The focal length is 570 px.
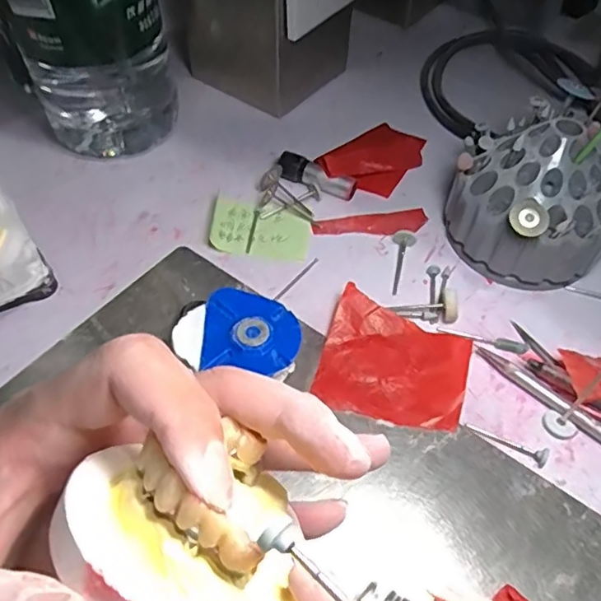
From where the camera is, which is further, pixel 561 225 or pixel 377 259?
pixel 377 259

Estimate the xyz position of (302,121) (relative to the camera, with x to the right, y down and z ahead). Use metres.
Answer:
(0.002, -0.151, 0.476)

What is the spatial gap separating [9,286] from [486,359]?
0.282m

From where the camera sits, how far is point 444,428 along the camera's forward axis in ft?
1.000

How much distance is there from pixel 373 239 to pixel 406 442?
148mm

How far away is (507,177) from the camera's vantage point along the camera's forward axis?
33.9cm

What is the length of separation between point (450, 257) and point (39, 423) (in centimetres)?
29.4

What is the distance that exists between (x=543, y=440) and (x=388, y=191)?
20.2cm

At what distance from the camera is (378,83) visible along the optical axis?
1.720 feet

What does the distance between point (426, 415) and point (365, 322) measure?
64 millimetres

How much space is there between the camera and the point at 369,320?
33.6 cm

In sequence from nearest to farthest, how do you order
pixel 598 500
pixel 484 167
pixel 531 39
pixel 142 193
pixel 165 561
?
1. pixel 165 561
2. pixel 598 500
3. pixel 484 167
4. pixel 142 193
5. pixel 531 39

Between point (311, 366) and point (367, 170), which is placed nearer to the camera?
point (311, 366)

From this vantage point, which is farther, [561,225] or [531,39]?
[531,39]

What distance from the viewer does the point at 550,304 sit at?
1.177 feet

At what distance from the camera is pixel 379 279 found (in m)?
0.368

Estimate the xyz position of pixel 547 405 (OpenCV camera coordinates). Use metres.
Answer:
(0.137, 0.058, 0.314)

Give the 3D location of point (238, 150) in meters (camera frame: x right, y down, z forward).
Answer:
(-0.049, -0.118, 0.443)

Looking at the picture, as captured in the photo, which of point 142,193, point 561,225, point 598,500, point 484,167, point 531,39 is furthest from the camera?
point 531,39

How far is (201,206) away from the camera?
40.0cm

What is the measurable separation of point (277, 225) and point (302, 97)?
0.490 feet

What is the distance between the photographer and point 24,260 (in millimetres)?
331

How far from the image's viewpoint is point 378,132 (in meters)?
0.450
